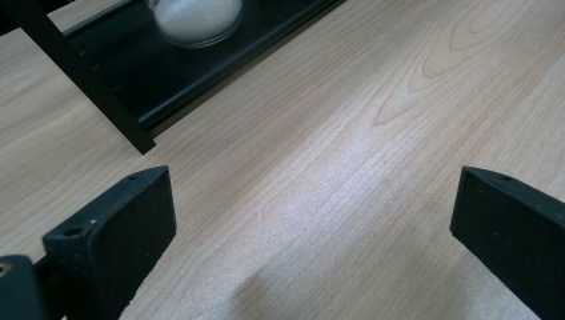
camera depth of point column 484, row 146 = 12.9 cm
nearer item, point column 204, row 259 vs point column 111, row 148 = point column 204, row 259
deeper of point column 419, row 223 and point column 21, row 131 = point column 21, row 131
